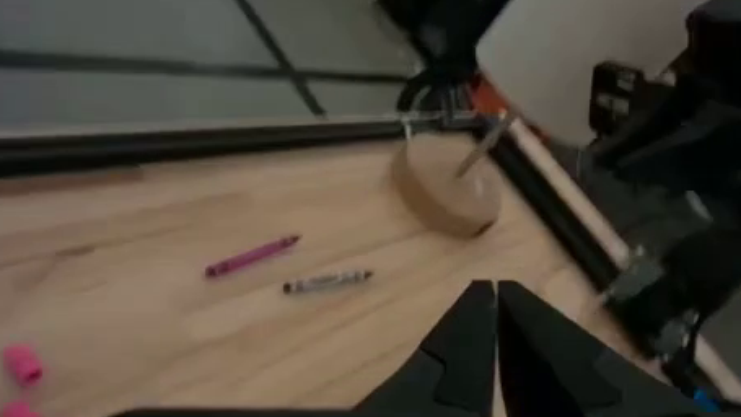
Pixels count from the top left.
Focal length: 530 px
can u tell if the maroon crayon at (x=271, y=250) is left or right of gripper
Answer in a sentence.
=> To grasp the maroon crayon at (x=271, y=250), the jaws have to slide left.
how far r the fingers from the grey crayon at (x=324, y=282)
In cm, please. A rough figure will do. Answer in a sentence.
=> The separation between the fingertips and the grey crayon at (x=324, y=282) measures 37 cm.
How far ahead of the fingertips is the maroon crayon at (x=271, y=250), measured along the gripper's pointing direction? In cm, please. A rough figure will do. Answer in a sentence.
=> Ignoring sideways offset, the maroon crayon at (x=271, y=250) is ahead of the fingertips along the approach axis by 30 cm.
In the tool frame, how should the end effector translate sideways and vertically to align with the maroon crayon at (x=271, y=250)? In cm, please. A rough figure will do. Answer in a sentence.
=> In the tool frame, pointing the fingers straight at the maroon crayon at (x=271, y=250) calls for a shift of 16 cm left and 12 cm down.
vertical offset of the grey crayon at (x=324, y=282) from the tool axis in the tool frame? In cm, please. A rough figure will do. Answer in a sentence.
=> The gripper's vertical error to the grey crayon at (x=324, y=282), expressed in its own frame, is 15 cm down.
